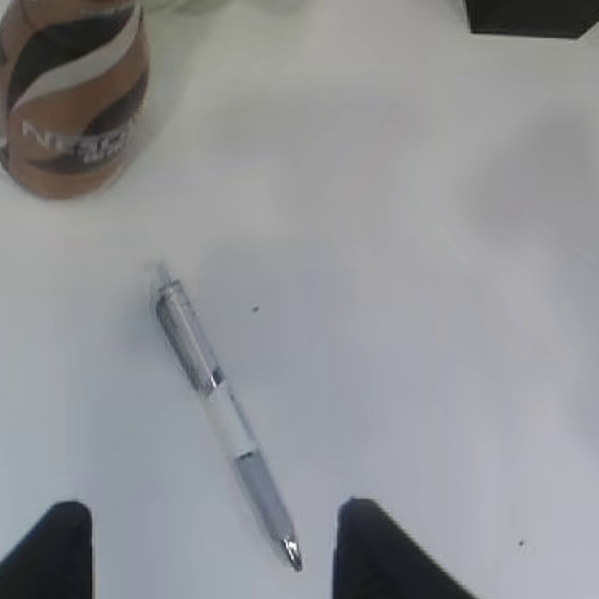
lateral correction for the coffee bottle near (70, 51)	left
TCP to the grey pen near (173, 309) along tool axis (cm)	22.8
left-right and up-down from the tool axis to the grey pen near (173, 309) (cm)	left: 1.6 and down: 3.4
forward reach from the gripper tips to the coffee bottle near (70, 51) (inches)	6.6
